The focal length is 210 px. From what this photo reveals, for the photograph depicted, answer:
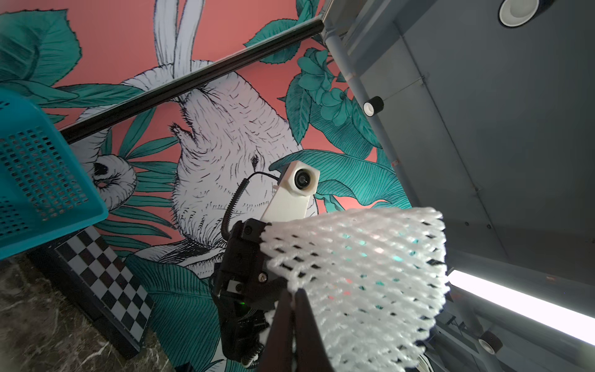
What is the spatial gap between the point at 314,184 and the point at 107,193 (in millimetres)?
709

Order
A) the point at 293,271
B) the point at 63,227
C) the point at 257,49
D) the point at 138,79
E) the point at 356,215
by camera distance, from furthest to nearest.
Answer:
the point at 257,49 > the point at 138,79 > the point at 63,227 > the point at 356,215 > the point at 293,271

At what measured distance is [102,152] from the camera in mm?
638

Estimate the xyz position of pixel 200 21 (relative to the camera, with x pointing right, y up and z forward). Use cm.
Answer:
(-23.8, 38.8, 54.2)

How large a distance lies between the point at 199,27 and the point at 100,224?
0.606 metres

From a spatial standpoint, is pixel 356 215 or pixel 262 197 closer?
pixel 356 215

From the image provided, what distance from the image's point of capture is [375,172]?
2.662 ft

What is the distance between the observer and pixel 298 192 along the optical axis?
231mm

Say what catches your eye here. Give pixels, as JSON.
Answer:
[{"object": "foam net", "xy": [360, 273]}]

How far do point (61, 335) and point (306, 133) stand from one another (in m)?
0.740

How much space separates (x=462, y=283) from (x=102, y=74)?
1.226 m

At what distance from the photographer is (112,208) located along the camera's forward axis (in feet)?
2.075

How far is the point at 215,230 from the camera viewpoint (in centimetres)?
68.6

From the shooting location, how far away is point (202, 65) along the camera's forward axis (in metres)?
0.685

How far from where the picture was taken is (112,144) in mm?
646

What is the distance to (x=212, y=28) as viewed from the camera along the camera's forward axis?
1.907 feet

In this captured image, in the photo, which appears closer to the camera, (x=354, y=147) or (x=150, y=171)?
(x=150, y=171)

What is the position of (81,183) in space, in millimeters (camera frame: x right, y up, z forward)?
(-455, -7, 449)
